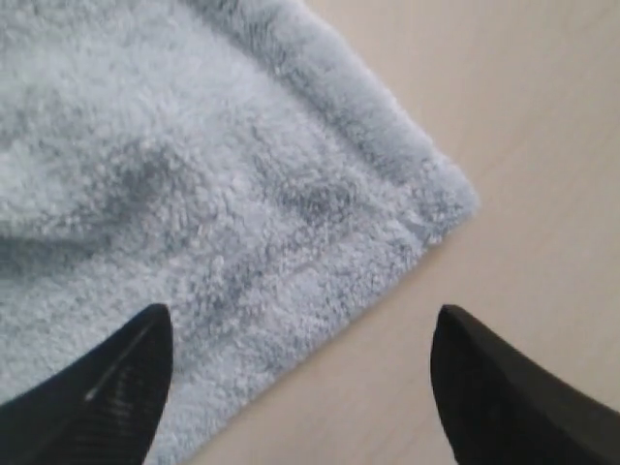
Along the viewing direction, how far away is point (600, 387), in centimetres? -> It's 16.8 centimetres away.
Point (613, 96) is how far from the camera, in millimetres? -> 146 millimetres or so.
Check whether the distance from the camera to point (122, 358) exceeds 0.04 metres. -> yes
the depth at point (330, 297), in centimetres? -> Somewhere near 15.2 centimetres.
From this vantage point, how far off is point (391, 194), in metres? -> Around 0.146 metres.
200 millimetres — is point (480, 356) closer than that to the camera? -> yes
